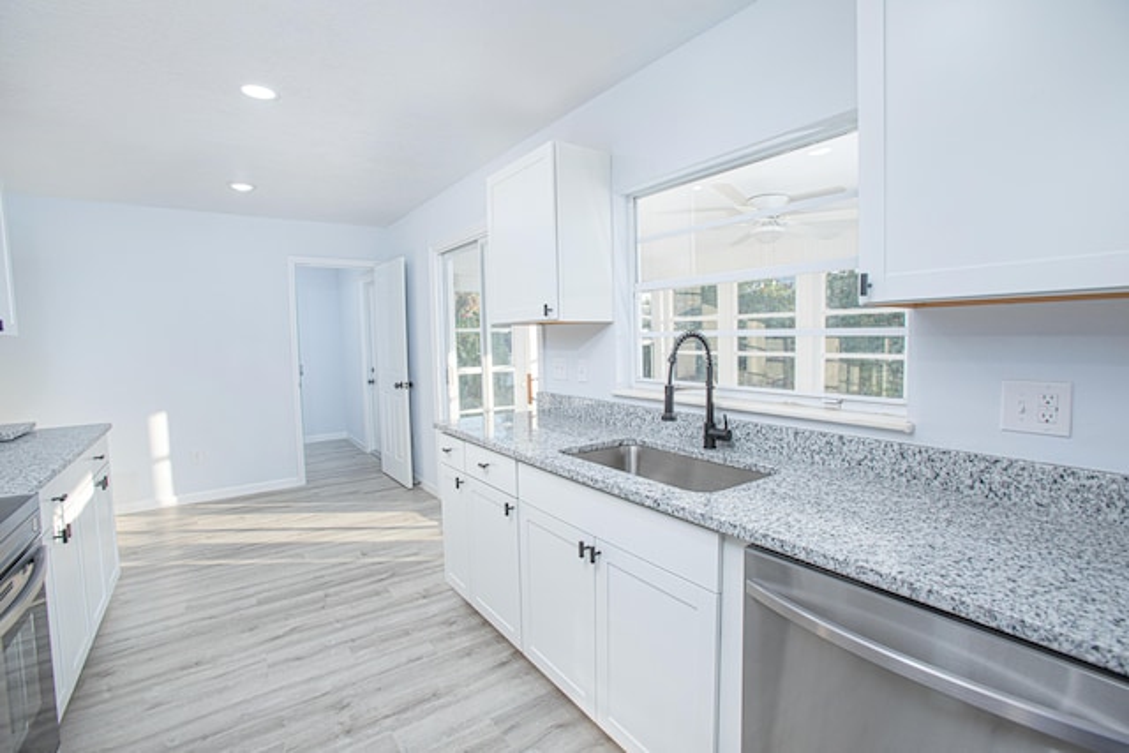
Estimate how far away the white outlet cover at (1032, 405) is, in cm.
127.6
